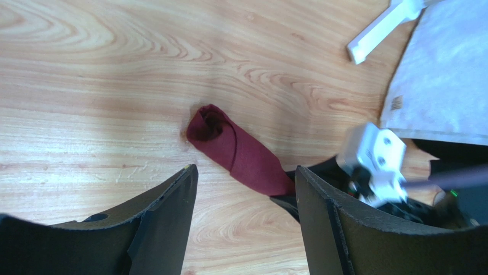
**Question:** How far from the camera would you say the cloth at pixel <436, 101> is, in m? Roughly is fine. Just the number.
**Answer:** 0.39

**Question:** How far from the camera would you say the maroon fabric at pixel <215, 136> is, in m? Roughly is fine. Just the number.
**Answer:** 0.28

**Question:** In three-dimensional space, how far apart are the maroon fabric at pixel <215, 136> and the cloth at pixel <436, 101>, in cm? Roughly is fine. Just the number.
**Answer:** 36

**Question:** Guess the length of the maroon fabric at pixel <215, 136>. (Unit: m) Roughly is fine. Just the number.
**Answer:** 0.15

